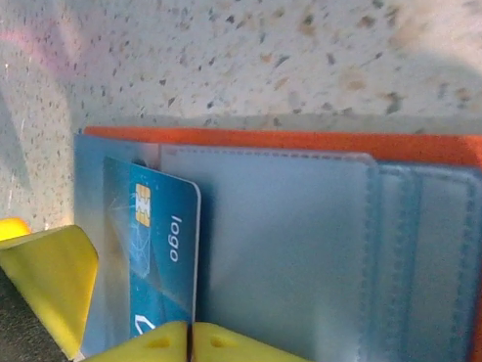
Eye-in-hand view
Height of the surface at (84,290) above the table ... 2.6 centimetres
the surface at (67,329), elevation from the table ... 3.5 centimetres
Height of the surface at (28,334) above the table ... 4.5 centimetres
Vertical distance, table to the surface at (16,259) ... 4.6 centimetres
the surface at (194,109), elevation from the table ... 0.0 centimetres
